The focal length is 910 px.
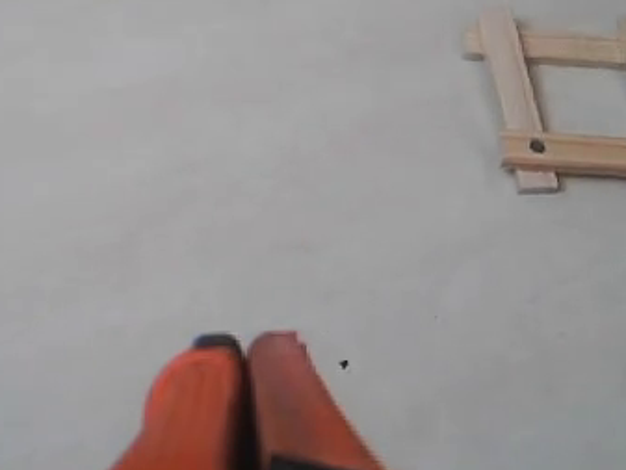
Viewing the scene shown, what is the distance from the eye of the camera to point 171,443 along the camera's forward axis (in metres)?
0.089

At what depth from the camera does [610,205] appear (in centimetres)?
44.7

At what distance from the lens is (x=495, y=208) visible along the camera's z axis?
17.27 inches

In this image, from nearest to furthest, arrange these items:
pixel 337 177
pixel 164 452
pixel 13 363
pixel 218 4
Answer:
pixel 164 452
pixel 13 363
pixel 337 177
pixel 218 4

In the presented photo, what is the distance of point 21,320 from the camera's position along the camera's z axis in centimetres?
38.3

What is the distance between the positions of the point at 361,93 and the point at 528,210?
3.96 inches

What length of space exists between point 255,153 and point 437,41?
0.125 metres

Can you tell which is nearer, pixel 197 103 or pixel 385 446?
pixel 385 446

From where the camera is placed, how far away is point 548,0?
51.6cm

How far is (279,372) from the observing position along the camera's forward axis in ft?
0.345

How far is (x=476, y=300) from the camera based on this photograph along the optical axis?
412mm

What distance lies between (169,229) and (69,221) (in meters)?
0.046

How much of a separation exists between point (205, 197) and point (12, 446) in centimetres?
13.7

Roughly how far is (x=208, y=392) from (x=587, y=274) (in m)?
0.353

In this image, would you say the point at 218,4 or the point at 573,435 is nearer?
the point at 573,435

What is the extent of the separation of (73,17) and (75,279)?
15.9 cm

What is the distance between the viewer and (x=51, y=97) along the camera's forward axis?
1.462 feet

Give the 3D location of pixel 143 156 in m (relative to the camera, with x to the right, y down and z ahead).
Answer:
(-0.081, -0.037, 0.433)

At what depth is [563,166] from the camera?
44.9 centimetres

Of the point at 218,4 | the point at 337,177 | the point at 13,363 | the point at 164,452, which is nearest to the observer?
the point at 164,452

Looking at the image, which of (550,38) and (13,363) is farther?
(550,38)

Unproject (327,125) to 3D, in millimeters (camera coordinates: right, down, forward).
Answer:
(8, -55, 455)

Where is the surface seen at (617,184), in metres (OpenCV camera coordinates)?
(0.146, -0.025, 0.455)
